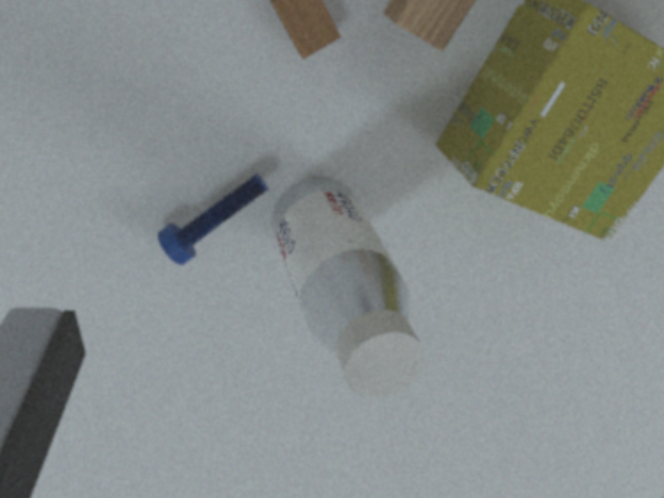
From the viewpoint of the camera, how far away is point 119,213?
12.62 inches

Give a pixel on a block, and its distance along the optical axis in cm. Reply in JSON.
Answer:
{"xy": [305, 16], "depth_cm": 28.3}

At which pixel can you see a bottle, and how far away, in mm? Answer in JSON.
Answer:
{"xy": [347, 286], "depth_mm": 270}

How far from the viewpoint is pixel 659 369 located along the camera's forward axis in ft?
1.570

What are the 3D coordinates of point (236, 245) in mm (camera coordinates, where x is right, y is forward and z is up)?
(-46, 345, 2)

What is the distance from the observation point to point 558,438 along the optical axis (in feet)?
1.609

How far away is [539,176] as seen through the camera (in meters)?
0.312

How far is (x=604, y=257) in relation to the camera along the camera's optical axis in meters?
0.412

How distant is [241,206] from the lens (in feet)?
1.048

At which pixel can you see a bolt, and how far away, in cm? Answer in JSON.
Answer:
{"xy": [208, 220], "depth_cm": 31.9}

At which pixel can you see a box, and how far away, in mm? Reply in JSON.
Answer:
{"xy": [574, 114], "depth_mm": 299}

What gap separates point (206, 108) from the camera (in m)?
0.304

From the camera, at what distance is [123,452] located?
398 mm

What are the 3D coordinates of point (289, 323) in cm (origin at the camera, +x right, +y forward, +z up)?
(-2.2, 37.9, -3.8)
